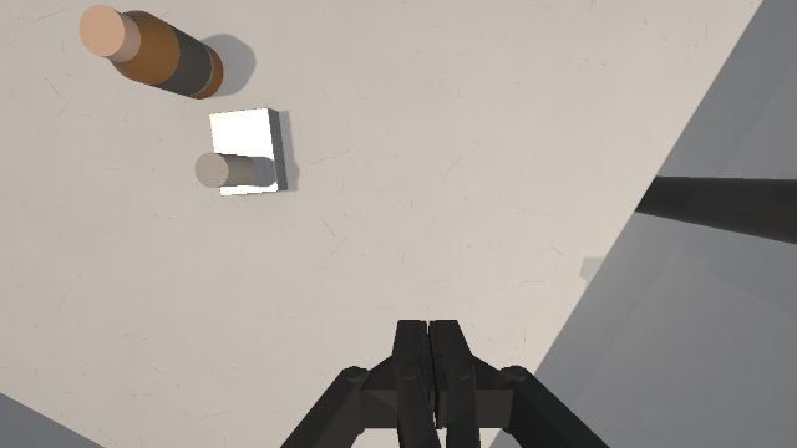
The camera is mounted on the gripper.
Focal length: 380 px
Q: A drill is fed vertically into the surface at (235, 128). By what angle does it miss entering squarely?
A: 0 degrees
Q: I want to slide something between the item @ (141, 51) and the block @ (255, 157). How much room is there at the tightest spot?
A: 21 mm
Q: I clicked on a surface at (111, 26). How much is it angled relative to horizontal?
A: 0 degrees
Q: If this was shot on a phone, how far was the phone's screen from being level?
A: 9 degrees
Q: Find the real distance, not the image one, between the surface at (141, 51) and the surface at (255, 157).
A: 100 mm
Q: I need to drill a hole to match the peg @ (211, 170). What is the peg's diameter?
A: 25 mm
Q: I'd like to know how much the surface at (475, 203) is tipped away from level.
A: 0 degrees
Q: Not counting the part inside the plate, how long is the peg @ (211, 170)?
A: 44 mm
